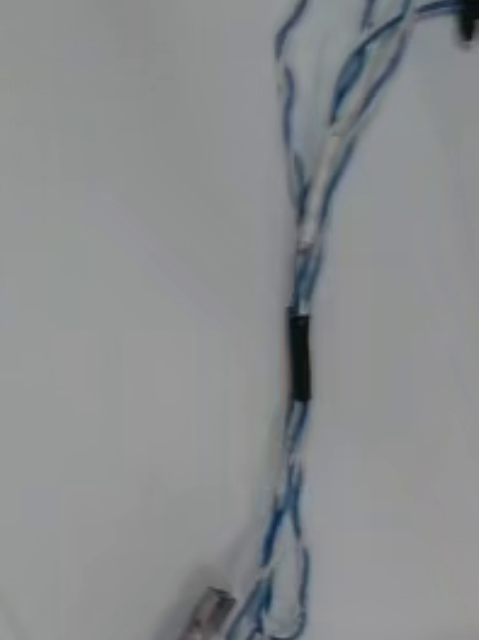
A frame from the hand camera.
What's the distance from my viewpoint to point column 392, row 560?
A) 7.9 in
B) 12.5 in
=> A
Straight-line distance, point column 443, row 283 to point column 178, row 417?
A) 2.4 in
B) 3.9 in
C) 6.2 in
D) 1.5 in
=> A
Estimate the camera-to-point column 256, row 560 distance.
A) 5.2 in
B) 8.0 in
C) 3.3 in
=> B
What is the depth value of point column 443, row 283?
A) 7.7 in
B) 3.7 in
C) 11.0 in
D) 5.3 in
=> A
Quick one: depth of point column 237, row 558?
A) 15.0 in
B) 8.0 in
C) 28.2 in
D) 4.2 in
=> B
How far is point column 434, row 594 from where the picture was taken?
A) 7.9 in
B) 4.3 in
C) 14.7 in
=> A
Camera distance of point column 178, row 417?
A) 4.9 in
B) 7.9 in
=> B
